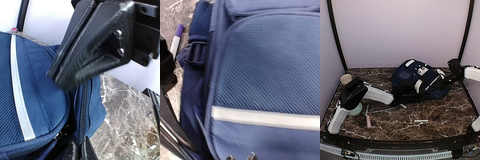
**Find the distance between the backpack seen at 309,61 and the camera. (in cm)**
12.2 centimeters

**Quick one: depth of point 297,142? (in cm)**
11.0 centimeters

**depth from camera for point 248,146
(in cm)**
11.8 centimeters

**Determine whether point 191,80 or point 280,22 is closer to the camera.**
point 280,22

